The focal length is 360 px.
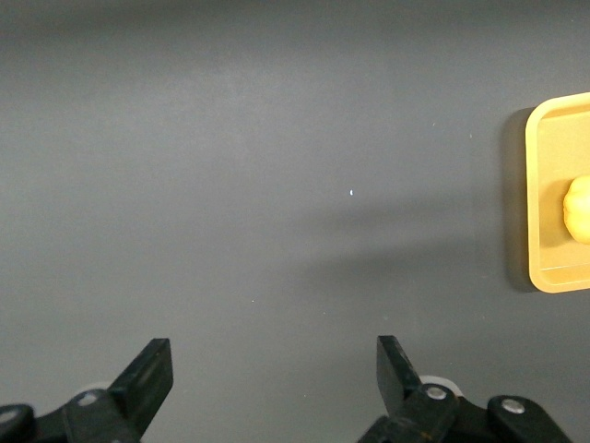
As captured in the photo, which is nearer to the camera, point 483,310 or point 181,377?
point 483,310

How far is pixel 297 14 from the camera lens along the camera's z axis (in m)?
0.459

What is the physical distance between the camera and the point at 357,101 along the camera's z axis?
479mm

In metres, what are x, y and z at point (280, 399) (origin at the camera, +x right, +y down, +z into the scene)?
(-0.028, 0.282, 0.579)

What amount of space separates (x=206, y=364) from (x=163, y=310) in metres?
0.111

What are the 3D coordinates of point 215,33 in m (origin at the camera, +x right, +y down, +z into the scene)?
(-0.109, -0.252, 0.467)

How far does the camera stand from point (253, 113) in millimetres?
487

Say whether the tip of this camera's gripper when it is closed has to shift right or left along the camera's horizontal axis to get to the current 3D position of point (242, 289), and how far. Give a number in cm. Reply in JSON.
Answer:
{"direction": "left", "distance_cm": 7.3}

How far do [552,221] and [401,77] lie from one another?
0.294 m

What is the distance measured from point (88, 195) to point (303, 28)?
0.381m

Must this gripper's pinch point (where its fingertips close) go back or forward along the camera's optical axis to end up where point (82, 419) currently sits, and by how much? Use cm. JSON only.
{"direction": "back", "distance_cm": 6.9}

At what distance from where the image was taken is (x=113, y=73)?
480mm

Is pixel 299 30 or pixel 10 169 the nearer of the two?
pixel 299 30

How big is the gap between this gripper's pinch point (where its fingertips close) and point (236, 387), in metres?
0.467

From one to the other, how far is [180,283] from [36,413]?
349 mm

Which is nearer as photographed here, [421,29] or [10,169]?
[421,29]

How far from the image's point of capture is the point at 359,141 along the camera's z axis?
490mm

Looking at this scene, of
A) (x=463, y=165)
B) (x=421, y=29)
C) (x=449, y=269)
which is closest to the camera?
(x=421, y=29)

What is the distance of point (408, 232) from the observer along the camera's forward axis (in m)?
0.515

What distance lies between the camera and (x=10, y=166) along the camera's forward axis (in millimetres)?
509

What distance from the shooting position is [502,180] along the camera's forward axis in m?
0.496

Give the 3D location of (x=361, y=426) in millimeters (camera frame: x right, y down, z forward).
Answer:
(105, 332, 585)

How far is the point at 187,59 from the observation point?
0.475 meters

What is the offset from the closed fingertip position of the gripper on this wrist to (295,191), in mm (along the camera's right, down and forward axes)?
(7, -110, 344)

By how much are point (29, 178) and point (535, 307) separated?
77.2 centimetres

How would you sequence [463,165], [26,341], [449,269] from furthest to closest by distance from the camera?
[26,341], [449,269], [463,165]

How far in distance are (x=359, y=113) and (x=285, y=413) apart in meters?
0.482
